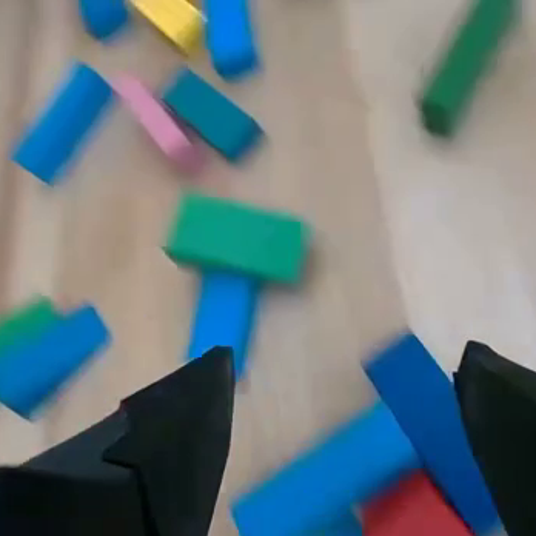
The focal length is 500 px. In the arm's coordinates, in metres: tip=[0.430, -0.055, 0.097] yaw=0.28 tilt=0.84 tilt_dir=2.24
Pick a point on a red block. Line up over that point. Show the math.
Red block: at (416, 516)
Where the gripper would land: (420, 417)
Error right in the image ~ -0.002 m
Error up in the image ~ -0.034 m
Image right, in the arm's axes = (cos(yaw), sin(yaw)) = (cos(0.28), sin(0.28)) = (0.961, 0.276)
Image up, in the arm's axes = (-sin(yaw), cos(yaw)) = (-0.276, 0.961)
Move = error right * image right + error up * image up = -0.002 * (0.961, 0.276) + (-0.034) * (-0.276, 0.961) = (0.007, -0.033) m
Goal = tip + move = (0.430, -0.055) + (0.007, -0.033) = (0.437, -0.088) m
Distance to move = sqrt(0.007**2 + (-0.033)**2) = 0.034 m
Lined up before moving (within 0.02 m)? 0.034 >= 0.02, so no
